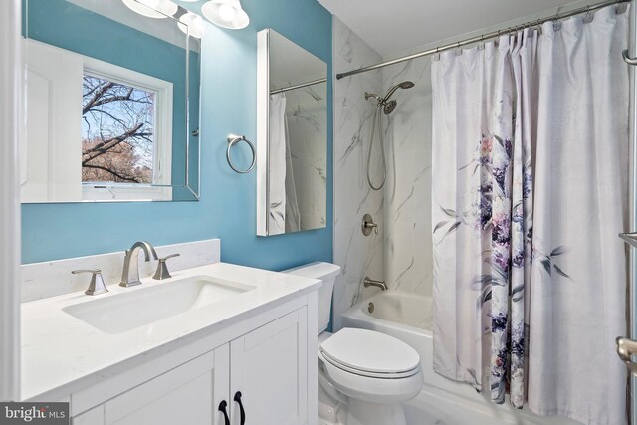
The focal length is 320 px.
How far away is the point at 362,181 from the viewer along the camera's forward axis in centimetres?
243

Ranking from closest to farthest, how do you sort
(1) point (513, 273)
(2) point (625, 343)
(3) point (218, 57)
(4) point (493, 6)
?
1. (2) point (625, 343)
2. (3) point (218, 57)
3. (1) point (513, 273)
4. (4) point (493, 6)

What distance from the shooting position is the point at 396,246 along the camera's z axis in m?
2.67

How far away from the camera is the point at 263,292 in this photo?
974 millimetres

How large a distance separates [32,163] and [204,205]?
546 mm

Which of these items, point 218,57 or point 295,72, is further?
point 295,72

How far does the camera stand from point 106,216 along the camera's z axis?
1.03 metres

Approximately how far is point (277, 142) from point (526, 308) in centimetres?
150

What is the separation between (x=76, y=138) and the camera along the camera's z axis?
0.96 m

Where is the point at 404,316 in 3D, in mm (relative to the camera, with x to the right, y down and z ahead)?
(680, 817, 2551)

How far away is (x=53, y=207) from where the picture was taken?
0.92 metres

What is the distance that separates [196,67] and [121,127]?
40 cm

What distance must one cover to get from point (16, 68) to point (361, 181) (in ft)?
7.08

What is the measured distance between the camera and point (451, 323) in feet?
5.98

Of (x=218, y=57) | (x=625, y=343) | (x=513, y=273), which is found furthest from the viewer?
(x=513, y=273)

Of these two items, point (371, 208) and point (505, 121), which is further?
point (371, 208)

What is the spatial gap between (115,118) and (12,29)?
2.49ft

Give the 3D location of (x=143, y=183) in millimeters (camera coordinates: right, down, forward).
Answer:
(-613, -101, 1133)

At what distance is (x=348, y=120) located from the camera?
2.26 metres

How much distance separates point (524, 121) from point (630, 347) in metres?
1.23

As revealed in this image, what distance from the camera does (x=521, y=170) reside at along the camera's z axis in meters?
1.60

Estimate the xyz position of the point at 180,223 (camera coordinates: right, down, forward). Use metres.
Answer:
(-0.53, 0.04, 1.23)
